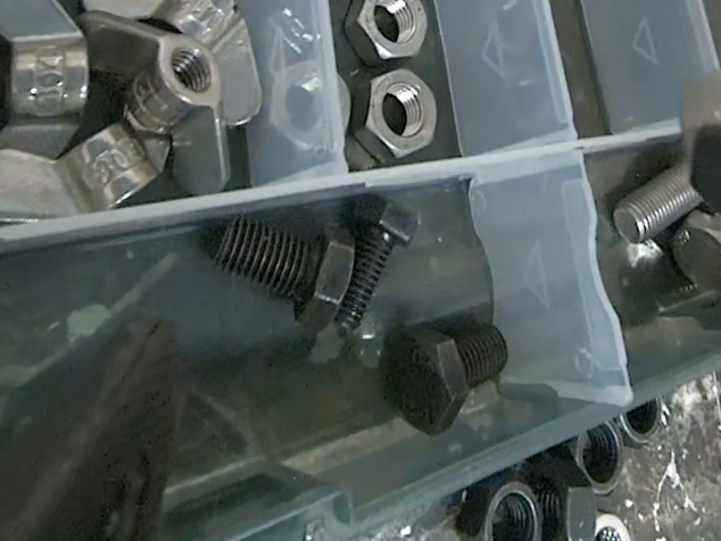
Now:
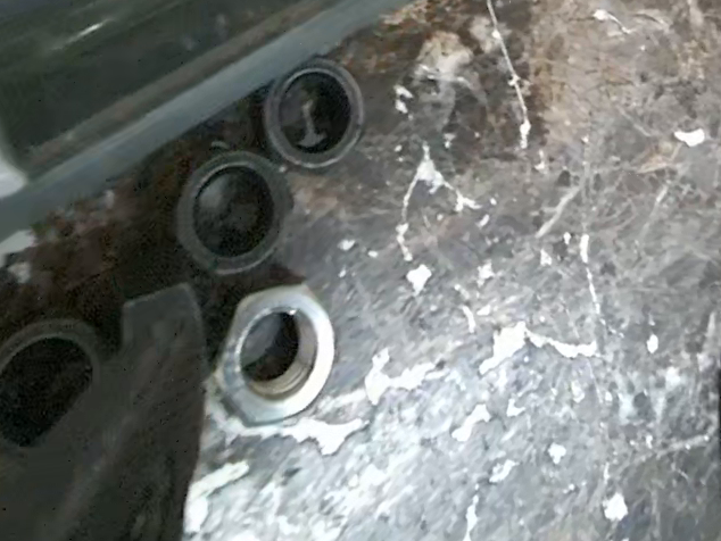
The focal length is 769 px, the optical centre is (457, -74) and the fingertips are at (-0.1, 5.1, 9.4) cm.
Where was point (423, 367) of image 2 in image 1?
out of view
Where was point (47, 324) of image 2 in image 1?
[518, 484]
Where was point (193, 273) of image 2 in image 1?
[585, 483]
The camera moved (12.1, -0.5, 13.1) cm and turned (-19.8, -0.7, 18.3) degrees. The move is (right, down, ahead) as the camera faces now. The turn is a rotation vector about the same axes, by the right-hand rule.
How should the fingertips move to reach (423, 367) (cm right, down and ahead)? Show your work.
Same point in image 1: out of view, so can't triangulate
Depth by eye ≈ 16.2 cm
Right of the camera ≈ -0.7 cm
Down from the camera ≈ 8.7 cm
From the fingertips = (right, down, depth) - fingertips = (-0.7, 8.7, 16.2) - (-0.1, 5.1, 9.4) = (-0.6, 3.6, 6.8) cm
Between the fingers? no
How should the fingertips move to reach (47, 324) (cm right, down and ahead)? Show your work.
Same point in image 1: (518, 484)
Lens distortion: small
Corrected for the turn = (518, 484) rotated by (19.8, 0.7, -18.3) degrees = (625, 114)
Disparity in x = 625 - 47 = 578 px
Pixels from centre = 625 - 457 = 168 px
Depth = (focal length × move right - pixels from centre × move ahead) / disparity = (769 × 12.1 - 168 × 13.1) / 578 = (9304.9 - 2200.8) / 578 = 7104.1 / 578 = 12.3 cm
Right of the camera ≈ -6.6 cm
Down from the camera ≈ 6.0 cm
From the fingertips = (right, down, depth) - fingertips = (-6.6, 6.0, 12.3) - (-0.1, 5.1, 9.4) = (-6.5, 0.9, 2.9) cm
Between the fingers? no
